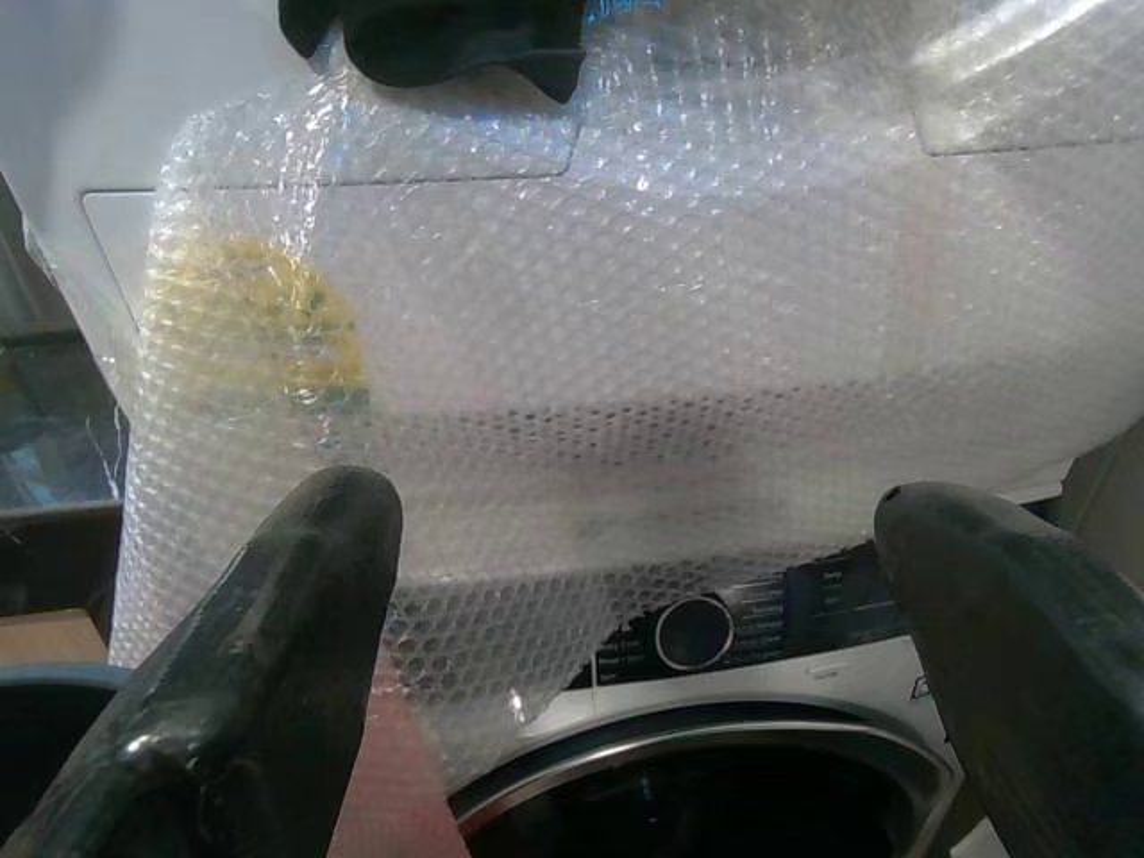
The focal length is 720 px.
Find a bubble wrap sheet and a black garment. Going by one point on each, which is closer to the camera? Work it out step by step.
Bubble wrap sheet: at (640, 331), depth ≈ 27.7 cm
Black garment: at (406, 43), depth ≈ 19.5 cm
Compare the depths: 19.5 < 27.7
Answer: black garment
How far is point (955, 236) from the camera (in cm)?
27.8
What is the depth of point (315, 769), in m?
0.070
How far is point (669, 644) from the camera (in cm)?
41.3
